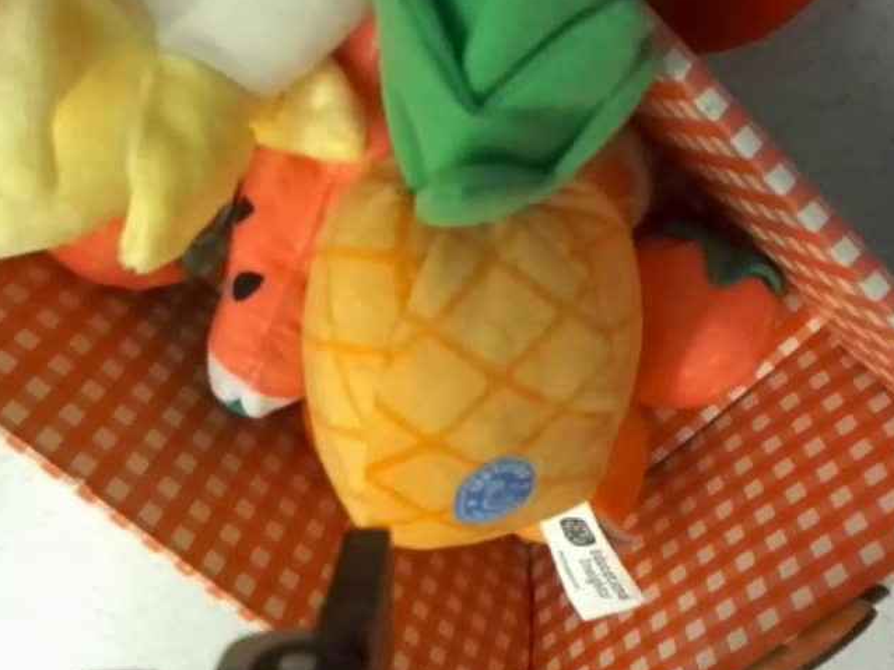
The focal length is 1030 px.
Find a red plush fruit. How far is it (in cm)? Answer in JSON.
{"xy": [700, 326], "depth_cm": 26.9}
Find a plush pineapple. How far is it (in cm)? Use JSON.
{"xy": [469, 361], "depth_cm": 21.4}
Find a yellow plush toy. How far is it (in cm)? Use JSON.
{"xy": [27, 137], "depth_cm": 19.3}
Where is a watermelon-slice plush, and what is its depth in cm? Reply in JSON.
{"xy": [262, 283], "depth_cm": 26.9}
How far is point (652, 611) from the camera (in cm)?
30.4
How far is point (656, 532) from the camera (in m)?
0.320
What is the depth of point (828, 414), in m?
0.291
